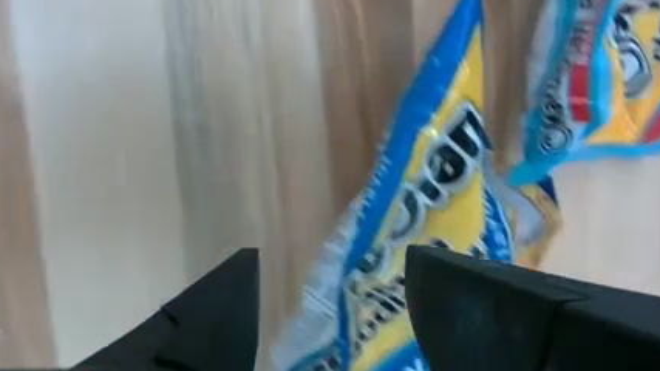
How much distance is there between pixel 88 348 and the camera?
160 millimetres

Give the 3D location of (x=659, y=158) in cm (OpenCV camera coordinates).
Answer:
(14.1, -1.2, 22.7)

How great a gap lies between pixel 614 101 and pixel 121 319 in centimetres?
18.2

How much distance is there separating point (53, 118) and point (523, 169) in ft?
0.56

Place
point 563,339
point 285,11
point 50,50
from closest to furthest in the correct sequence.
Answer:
point 563,339 → point 50,50 → point 285,11

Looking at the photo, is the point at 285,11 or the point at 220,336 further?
the point at 285,11

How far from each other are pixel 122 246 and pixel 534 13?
0.17 metres

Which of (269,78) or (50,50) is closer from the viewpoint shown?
(50,50)

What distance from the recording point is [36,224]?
0.15m

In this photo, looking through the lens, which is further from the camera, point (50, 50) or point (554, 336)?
point (50, 50)

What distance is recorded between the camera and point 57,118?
147 millimetres

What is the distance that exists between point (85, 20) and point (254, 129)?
62 millimetres

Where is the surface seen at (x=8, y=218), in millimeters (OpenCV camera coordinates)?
(-100, 10, 146)

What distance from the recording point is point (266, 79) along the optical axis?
0.17 m

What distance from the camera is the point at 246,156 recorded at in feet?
0.55

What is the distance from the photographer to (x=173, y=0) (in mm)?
153

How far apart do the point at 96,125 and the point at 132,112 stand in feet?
0.04

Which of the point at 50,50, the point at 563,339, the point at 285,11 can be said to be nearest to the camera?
the point at 563,339

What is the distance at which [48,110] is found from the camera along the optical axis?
14.6 centimetres

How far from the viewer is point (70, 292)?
15.6cm

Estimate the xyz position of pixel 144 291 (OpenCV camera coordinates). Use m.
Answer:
(-0.063, 0.036, 0.164)

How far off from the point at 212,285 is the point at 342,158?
104mm

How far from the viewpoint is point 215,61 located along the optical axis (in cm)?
16.0
